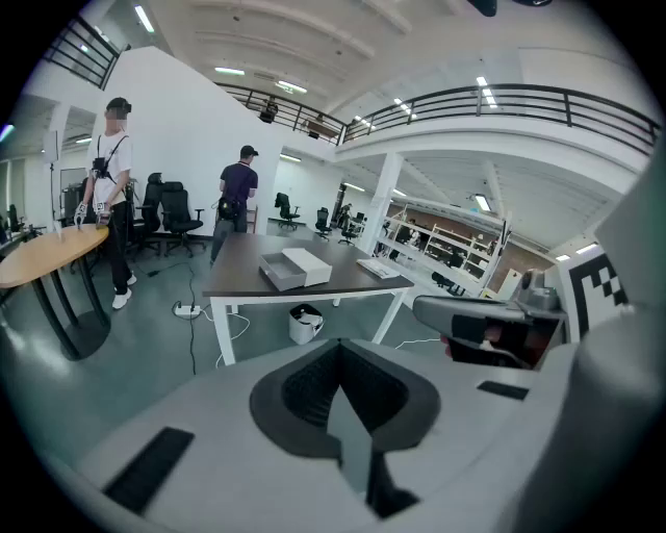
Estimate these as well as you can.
Between point (x=298, y=273) and point (x=377, y=384), the lens is nearest to point (x=377, y=384).
Looking at point (x=289, y=184) and point (x=313, y=353), the one further back is point (x=289, y=184).
For point (x=204, y=208) versus point (x=336, y=255), the deeper object is point (x=204, y=208).
